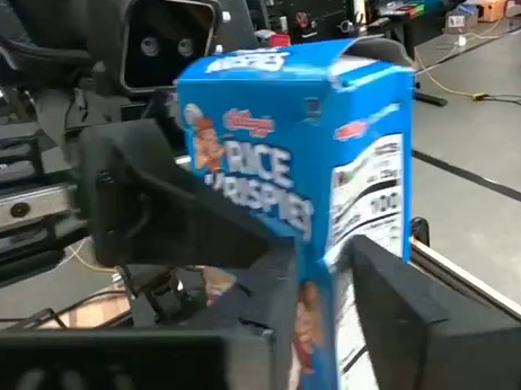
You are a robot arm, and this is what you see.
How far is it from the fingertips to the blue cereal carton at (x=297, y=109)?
1.7 inches
